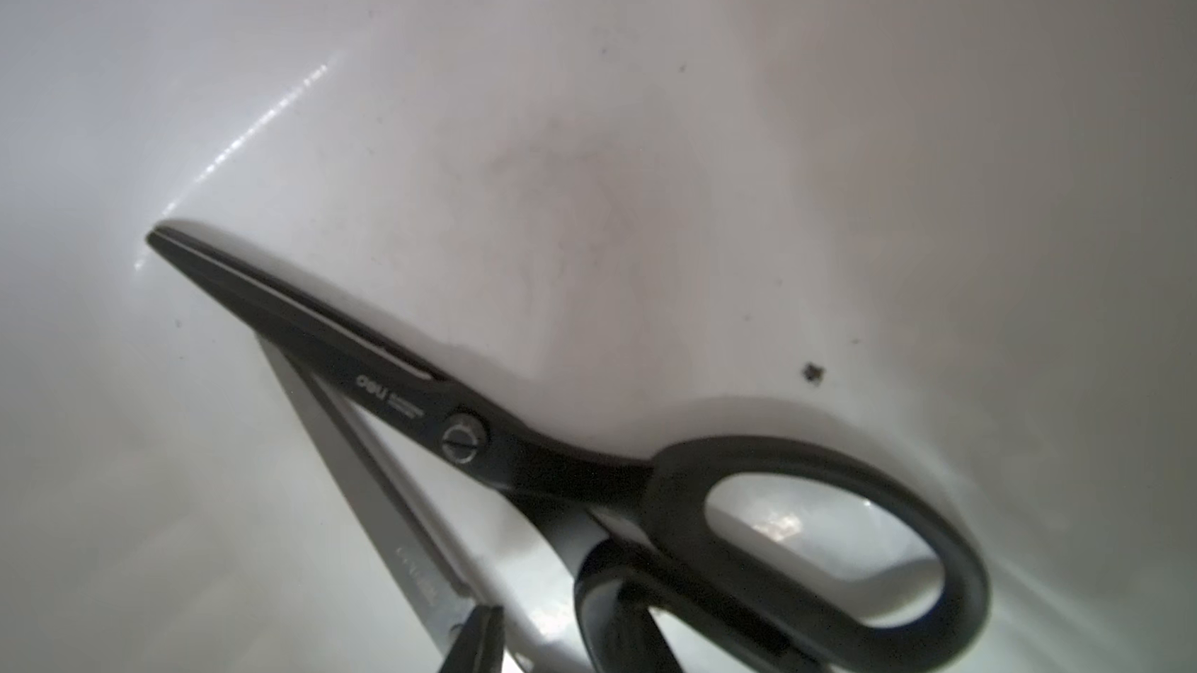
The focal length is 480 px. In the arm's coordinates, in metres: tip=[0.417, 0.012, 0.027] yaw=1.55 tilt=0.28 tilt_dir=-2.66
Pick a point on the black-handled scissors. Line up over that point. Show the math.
Black-handled scissors: pixel (461, 444)
Where the gripper would land: (560, 579)
Gap right in the picture ≈ -0.020 m
Gap up in the picture ≈ 0.033 m
Picture right, in the arm's axes = (cos(yaw), sin(yaw)) = (cos(1.55), sin(1.55)) = (0.021, 1.000)
Picture up, in the arm's axes = (-sin(yaw), cos(yaw)) = (-1.000, 0.021)
Move = gap right × picture right + gap up × picture up = -0.020 × (0.021, 1.000) + 0.033 × (-1.000, 0.021) = (-0.033, -0.019) m
Target = tip + move = (0.417, 0.012) + (-0.033, -0.019) = (0.384, -0.007) m
Length of the move = √((-0.033)² + (-0.019)²) = 0.038 m
Lined up before the move (within 0.02 m)? 0.038 ≥ 0.02, so no
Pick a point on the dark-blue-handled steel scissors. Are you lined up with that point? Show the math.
Dark-blue-handled steel scissors: pixel (357, 481)
Where the gripper would land: (560, 579)
Gap right in the picture ≈ -0.047 m
Gap up in the picture ≈ 0.019 m
Picture right, in the arm's axes = (cos(yaw), sin(yaw)) = (cos(1.55), sin(1.55)) = (0.021, 1.000)
Picture up, in the arm's axes = (-sin(yaw), cos(yaw)) = (-1.000, 0.021)
Move = gap right × picture right + gap up × picture up = -0.047 × (0.021, 1.000) + 0.019 × (-1.000, 0.021) = (-0.020, -0.047) m
Target = tip + move = (0.417, 0.012) + (-0.020, -0.047) = (0.397, -0.035) m
Length of the move = √((-0.020)² + (-0.047)²) = 0.051 m
Lined up (within 0.02 m)? 0.051 ≥ 0.02, so no
